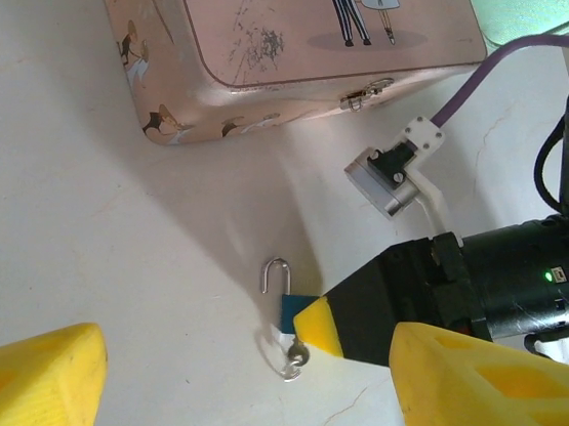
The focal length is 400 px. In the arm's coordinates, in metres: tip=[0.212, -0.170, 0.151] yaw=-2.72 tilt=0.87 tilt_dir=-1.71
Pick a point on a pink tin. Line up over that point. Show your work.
Pink tin: pixel (261, 43)
Spot straight below the gripper: (106, 319)
Gap right in the picture ≈ 0.040 m
Gap up in the picture ≈ 0.123 m
Picture right, in the arm's axes = (cos(yaw), sin(yaw)) = (cos(-2.72), sin(-2.72)) = (-0.912, -0.409)
Picture up, in the arm's axes = (-sin(yaw), cos(yaw)) = (0.409, -0.912)
Move = gap right × picture right + gap up × picture up = 0.040 × (-0.912, -0.409) + 0.123 × (0.409, -0.912) = (0.014, -0.129) m
Goal = tip + move = (0.212, -0.170) + (0.014, -0.129) = (0.226, -0.299) m
Length of the move = √(0.014² + (-0.129)²) = 0.130 m
Lined up to begin with (within 0.02 m)? 0.130 ≥ 0.02, so no
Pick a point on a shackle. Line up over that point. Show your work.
Shackle: pixel (274, 274)
Spot straight below the gripper: (106, 319)
Gap right in the picture ≈ 0.106 m
Gap up in the picture ≈ 0.025 m
Picture right, in the arm's axes = (cos(yaw), sin(yaw)) = (cos(-2.72), sin(-2.72)) = (-0.912, -0.409)
Picture up, in the arm's axes = (-sin(yaw), cos(yaw)) = (0.409, -0.912)
Move = gap right × picture right + gap up × picture up = 0.106 × (-0.912, -0.409) + 0.025 × (0.409, -0.912) = (-0.086, -0.066) m
Goal = tip + move = (0.212, -0.170) + (-0.086, -0.066) = (0.126, -0.236) m
Length of the move = √((-0.086)² + (-0.066)²) = 0.108 m
Lined up to begin with (within 0.02 m)? 0.108 ≥ 0.02, so no
